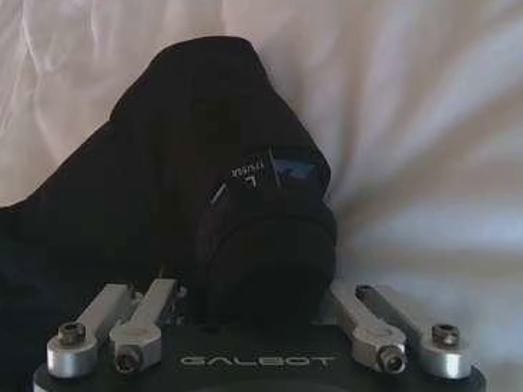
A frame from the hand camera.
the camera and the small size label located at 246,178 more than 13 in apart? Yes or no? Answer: No.
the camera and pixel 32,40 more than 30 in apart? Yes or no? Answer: No.
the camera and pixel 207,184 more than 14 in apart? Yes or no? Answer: No.
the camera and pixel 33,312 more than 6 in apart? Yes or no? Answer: Yes.
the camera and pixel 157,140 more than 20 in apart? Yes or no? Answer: No.
